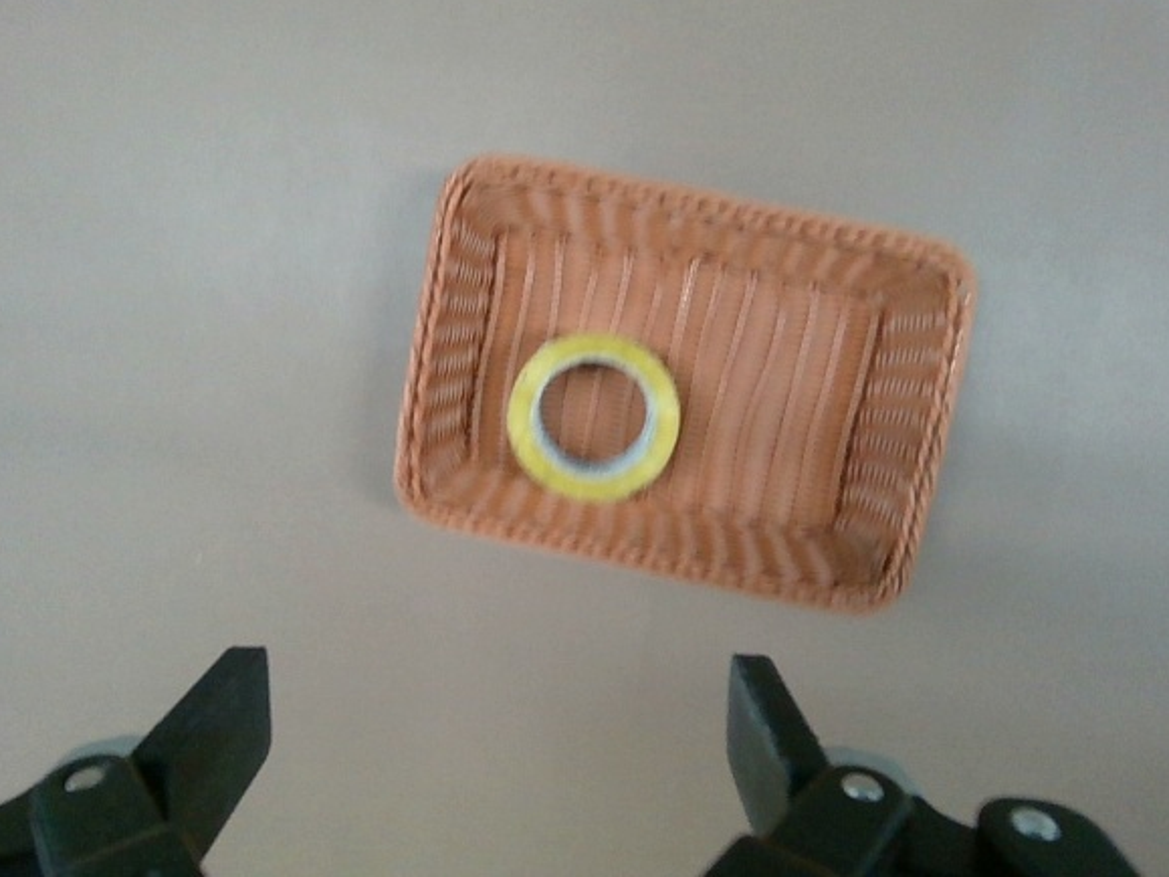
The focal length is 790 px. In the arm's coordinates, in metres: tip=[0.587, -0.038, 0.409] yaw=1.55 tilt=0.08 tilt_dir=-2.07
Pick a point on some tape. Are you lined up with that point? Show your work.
Tape: at (598, 481)
Where the gripper would land: (574, 457)
Error right in the image ~ 0.017 m
Error up in the image ~ -0.017 m
Image right, in the arm's axes = (cos(yaw), sin(yaw)) = (cos(1.55), sin(1.55)) = (0.021, 1.000)
Image up, in the arm's axes = (-sin(yaw), cos(yaw)) = (-1.000, 0.021)
Move = error right * image right + error up * image up = 0.017 * (0.021, 1.000) + (-0.017) * (-1.000, 0.021) = (0.017, 0.017) m
New position = tip + move = (0.587, -0.038) + (0.017, 0.017) = (0.604, -0.021) m
Distance to move = sqrt(0.017**2 + 0.017**2) = 0.024 m
Lined up (within 0.02 m)? 0.024 >= 0.02, so no
